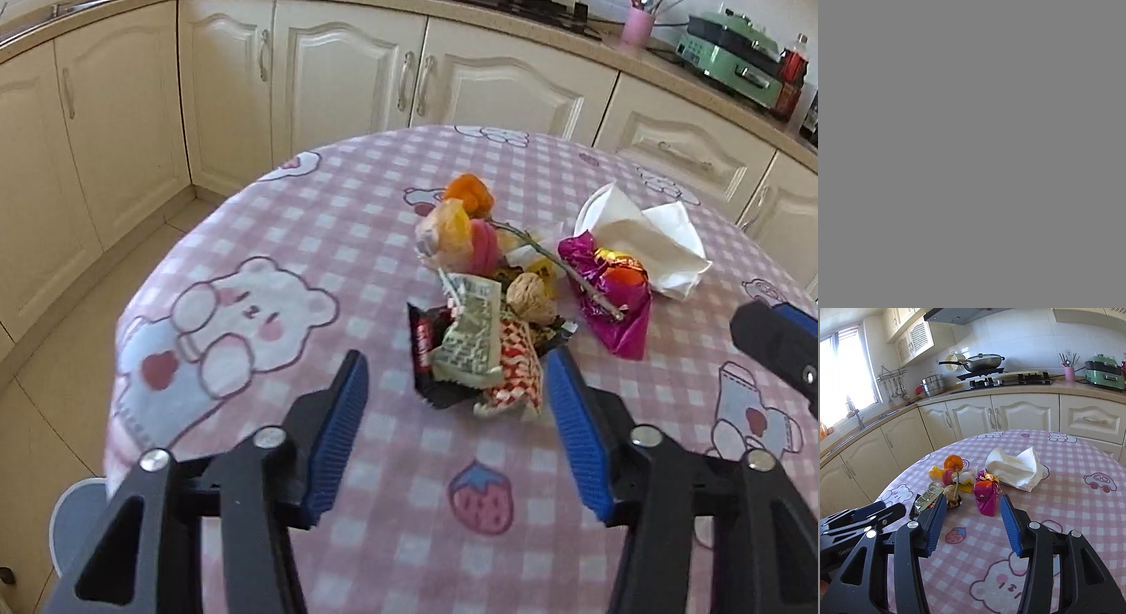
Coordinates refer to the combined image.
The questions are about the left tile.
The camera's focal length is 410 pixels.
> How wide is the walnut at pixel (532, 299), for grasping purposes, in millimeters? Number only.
30
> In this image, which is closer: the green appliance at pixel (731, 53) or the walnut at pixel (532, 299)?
walnut
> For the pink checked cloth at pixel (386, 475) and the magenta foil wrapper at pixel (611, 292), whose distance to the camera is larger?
magenta foil wrapper
